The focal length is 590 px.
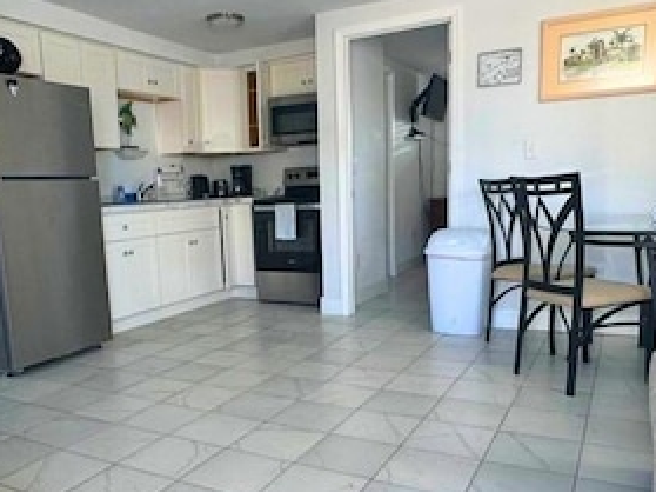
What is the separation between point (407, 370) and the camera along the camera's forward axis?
124 inches

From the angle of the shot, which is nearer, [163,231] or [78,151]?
[78,151]

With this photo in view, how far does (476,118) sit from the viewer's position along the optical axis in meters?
4.01

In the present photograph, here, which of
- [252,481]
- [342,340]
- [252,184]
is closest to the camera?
[252,481]

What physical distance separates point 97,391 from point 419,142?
493cm

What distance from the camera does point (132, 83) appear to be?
4.58 meters

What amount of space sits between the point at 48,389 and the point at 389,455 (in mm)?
1847

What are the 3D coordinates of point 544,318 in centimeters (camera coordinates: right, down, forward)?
(138, 50, 397)

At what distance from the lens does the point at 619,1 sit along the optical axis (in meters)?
3.64

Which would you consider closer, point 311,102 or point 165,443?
point 165,443

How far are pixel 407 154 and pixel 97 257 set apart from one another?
146 inches

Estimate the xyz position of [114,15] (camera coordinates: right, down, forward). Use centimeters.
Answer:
(-153, -159, 411)

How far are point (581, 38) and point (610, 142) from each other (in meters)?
0.63

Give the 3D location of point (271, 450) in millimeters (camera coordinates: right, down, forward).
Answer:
(-231, 798, 2193)

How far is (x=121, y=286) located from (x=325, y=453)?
2.45 m

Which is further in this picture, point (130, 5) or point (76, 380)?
point (130, 5)

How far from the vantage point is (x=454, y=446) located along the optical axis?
7.34 feet

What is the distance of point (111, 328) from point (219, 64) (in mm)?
2812

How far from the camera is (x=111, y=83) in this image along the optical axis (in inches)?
172

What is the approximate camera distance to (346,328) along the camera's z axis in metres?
4.13

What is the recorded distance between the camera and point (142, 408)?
2627 mm

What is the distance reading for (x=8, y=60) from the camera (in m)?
3.33

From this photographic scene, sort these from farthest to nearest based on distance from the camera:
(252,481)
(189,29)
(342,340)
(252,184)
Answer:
(252,184) → (189,29) → (342,340) → (252,481)
